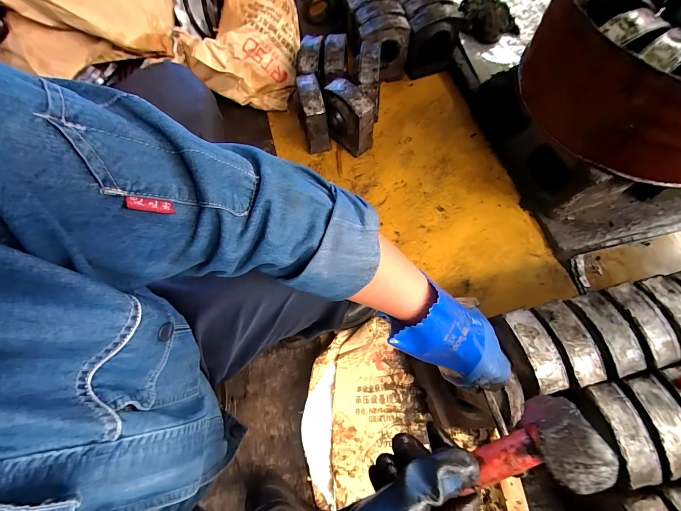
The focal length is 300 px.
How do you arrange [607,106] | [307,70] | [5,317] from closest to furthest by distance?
[5,317] < [607,106] < [307,70]

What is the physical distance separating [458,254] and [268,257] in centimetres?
70.6

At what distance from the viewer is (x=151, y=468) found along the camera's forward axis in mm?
222

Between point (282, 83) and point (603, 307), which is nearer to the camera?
point (603, 307)

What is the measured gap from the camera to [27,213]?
136mm

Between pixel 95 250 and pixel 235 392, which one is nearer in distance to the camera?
pixel 95 250

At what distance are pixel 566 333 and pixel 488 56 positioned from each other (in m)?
0.976

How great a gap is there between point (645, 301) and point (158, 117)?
813mm

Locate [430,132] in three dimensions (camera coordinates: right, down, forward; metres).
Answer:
(0.298, -0.406, 0.977)

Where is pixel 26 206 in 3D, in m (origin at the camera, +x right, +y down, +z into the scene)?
(-0.144, -0.022, 0.135)

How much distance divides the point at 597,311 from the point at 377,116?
2.729ft

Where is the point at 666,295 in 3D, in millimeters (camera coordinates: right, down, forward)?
(625, 76, 567)

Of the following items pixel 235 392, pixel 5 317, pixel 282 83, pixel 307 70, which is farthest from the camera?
pixel 282 83

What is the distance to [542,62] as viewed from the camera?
0.641 metres

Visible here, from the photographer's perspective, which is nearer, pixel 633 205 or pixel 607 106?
pixel 607 106

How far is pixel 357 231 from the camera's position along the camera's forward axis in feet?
0.824

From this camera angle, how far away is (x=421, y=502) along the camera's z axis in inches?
9.02

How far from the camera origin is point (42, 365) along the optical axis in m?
0.176

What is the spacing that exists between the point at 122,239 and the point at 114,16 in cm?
119.7

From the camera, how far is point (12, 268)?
13.8cm

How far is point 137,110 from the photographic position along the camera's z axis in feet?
0.592

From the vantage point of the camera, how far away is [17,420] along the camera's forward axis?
14.9cm

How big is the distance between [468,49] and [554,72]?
54.8 centimetres
